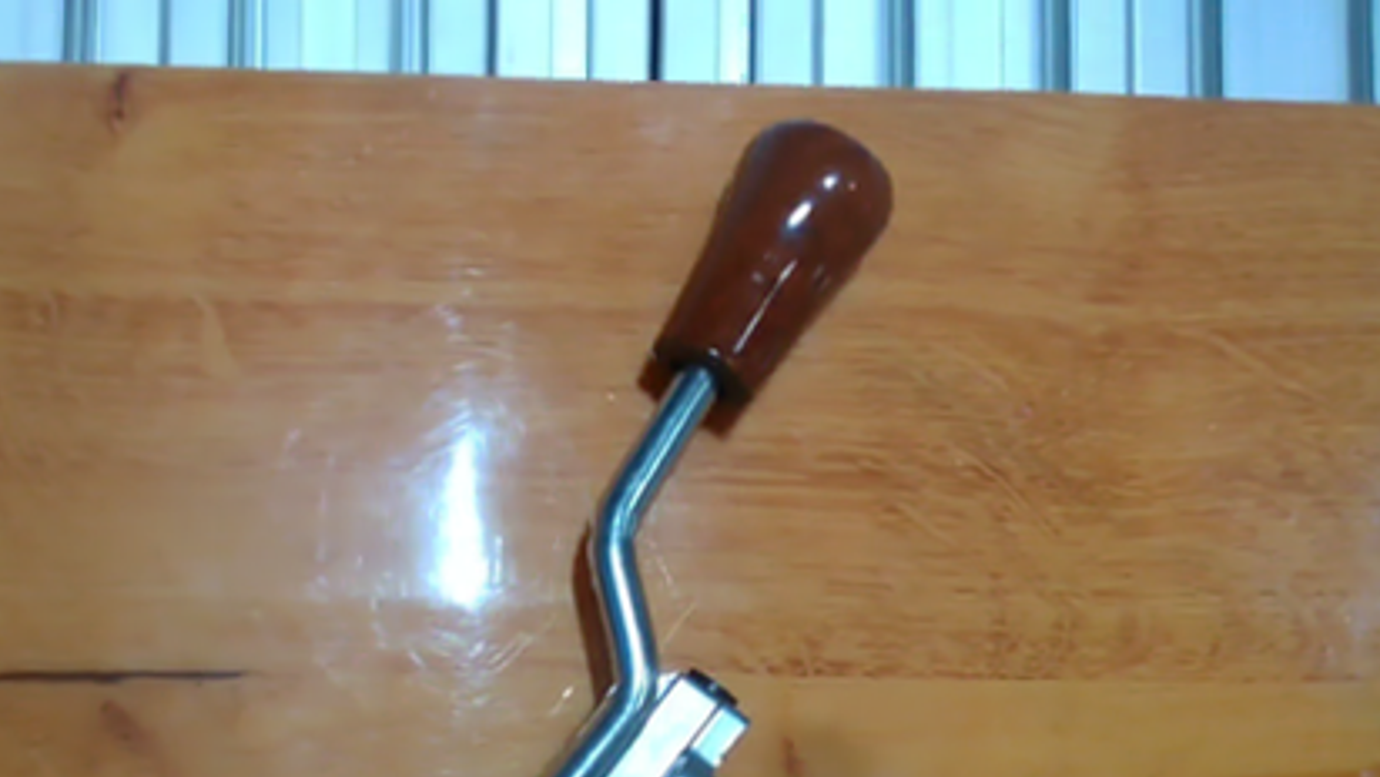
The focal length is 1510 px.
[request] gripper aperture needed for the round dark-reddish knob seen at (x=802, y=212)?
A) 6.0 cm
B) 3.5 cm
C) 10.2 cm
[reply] B) 3.5 cm
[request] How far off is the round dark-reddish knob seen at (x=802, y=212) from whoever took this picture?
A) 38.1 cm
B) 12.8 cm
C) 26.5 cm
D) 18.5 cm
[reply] A) 38.1 cm
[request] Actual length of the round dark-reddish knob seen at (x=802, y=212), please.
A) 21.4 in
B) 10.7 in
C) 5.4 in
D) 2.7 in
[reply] D) 2.7 in
